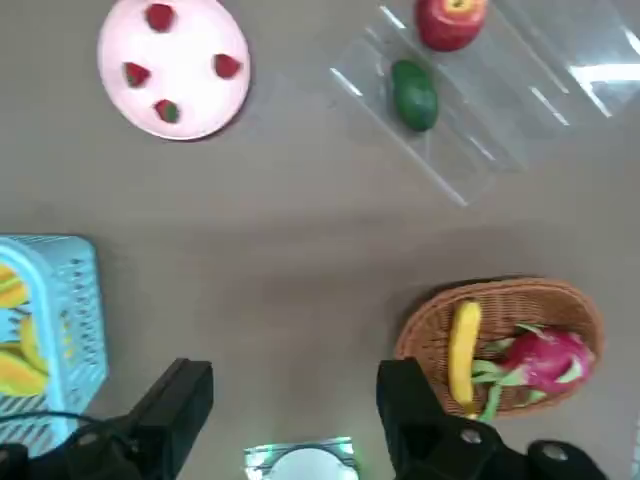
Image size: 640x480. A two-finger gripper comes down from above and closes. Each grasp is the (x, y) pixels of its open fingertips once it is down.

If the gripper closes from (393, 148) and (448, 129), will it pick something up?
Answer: No

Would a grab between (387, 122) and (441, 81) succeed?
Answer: Yes

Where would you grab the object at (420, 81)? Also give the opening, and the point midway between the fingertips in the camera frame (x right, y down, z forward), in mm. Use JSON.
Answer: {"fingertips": [[386, 107], [437, 86]], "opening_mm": 74, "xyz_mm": [120, -200, 522]}

